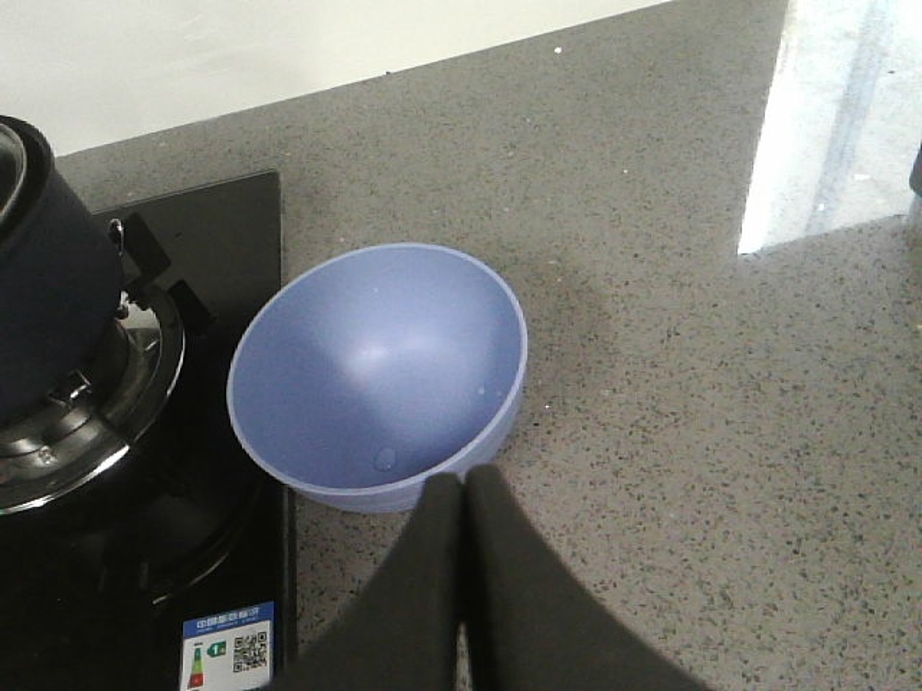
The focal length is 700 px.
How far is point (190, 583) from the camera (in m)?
0.36
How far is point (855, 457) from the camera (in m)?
0.35
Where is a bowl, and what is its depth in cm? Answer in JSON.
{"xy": [376, 380], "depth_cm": 40.6}
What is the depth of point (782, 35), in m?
0.57
